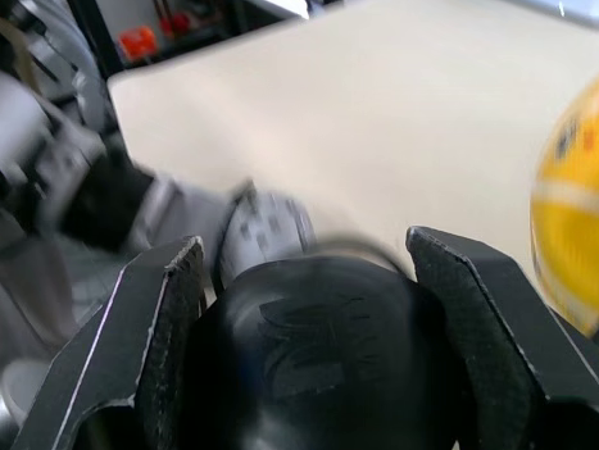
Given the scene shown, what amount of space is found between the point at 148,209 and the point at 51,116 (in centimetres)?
7.8

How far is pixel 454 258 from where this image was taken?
8.1cm

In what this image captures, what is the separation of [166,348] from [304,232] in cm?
21.5

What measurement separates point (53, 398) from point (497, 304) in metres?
0.057

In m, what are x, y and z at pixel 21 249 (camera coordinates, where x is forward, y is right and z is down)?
(0.309, -0.181, 0.016)

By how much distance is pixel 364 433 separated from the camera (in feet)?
0.215

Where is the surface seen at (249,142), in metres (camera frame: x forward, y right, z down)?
(0.506, -0.052, -0.083)

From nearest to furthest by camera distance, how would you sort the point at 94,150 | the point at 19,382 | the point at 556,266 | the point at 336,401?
the point at 336,401, the point at 556,266, the point at 94,150, the point at 19,382

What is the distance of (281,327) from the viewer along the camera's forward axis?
7.6cm

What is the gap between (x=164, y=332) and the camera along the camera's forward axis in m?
0.069

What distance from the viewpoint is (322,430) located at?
66mm

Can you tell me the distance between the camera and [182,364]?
0.077 meters

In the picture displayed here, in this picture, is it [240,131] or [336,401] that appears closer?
[336,401]

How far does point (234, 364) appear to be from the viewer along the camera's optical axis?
7.2 cm

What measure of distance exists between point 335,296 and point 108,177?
23.2cm

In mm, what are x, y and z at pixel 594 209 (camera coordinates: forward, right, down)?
(209, 117, -6)

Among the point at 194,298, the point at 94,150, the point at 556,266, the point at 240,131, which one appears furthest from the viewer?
the point at 240,131

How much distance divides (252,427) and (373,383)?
0.017 m

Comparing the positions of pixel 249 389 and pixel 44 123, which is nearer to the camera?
pixel 249 389

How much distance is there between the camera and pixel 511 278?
0.073m

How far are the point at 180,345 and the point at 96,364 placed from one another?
19mm

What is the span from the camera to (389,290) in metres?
0.081

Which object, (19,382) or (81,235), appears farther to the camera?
(19,382)
